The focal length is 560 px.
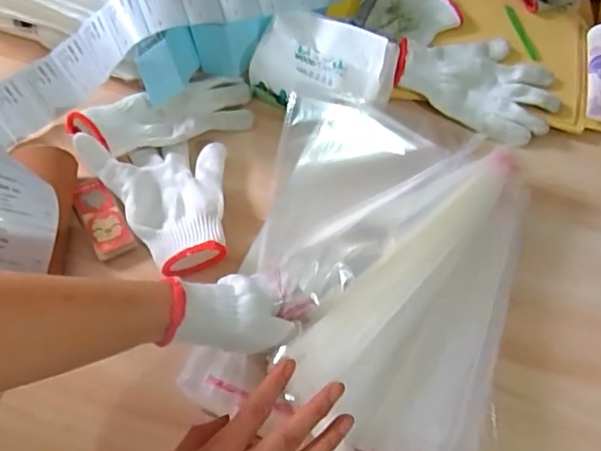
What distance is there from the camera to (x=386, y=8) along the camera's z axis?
28.26 inches

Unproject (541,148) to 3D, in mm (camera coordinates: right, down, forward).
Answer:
(276, -88, 645)

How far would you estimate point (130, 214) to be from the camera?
1.804ft

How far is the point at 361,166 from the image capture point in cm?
57.0

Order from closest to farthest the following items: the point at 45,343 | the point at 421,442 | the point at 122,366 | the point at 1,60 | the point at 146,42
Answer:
the point at 45,343 → the point at 421,442 → the point at 122,366 → the point at 146,42 → the point at 1,60

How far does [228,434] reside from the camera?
0.389 m

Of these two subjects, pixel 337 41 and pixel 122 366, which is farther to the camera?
pixel 337 41

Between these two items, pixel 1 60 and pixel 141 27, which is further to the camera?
pixel 1 60

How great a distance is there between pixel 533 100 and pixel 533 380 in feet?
1.068

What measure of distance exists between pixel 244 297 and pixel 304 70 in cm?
28.2

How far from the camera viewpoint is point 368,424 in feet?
1.452

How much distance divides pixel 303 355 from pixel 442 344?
11.6 centimetres

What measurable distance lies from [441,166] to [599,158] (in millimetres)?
224

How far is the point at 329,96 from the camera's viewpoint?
59.5 centimetres

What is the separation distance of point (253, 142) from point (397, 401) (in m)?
0.318

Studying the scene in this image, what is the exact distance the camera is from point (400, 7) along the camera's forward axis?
27.96 inches

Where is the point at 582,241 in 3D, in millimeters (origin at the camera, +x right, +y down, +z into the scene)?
(293, 17, 586)

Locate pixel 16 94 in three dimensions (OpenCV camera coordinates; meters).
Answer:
(-0.301, -0.138, 0.597)

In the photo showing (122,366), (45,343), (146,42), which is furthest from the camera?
(146,42)

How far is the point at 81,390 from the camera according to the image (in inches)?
18.56

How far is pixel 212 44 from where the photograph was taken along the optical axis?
0.613 meters

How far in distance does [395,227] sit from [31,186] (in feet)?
1.030

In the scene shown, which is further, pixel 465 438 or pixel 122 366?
pixel 122 366
